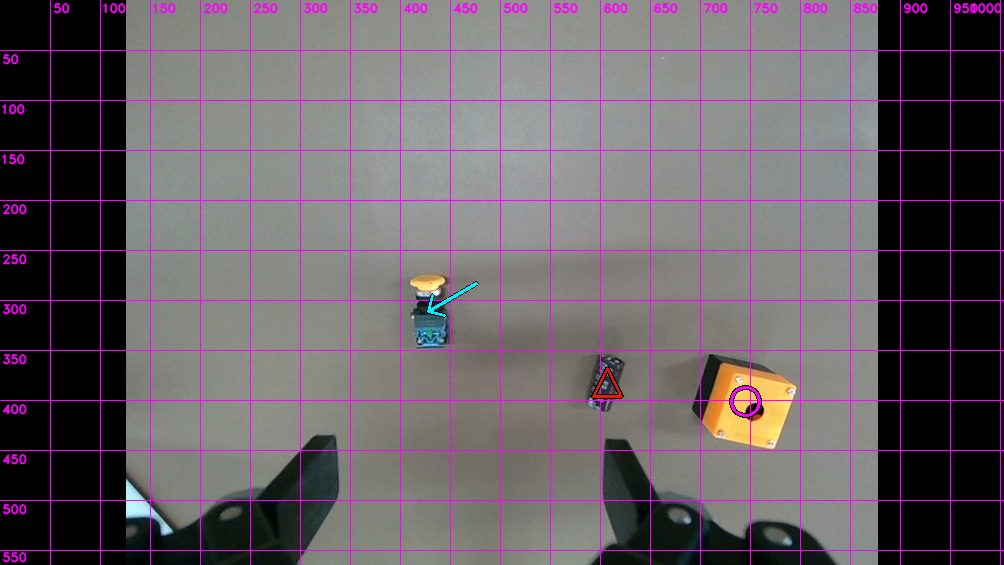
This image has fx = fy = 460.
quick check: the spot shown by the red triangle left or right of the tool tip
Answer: Right
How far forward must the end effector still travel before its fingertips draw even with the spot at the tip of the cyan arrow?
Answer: 352 millimeters
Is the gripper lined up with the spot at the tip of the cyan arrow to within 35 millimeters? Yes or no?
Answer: No
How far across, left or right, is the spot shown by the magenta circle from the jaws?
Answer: Right by 276 millimeters
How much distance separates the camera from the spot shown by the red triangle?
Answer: 525 millimeters
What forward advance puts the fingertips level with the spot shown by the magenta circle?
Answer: 316 millimeters
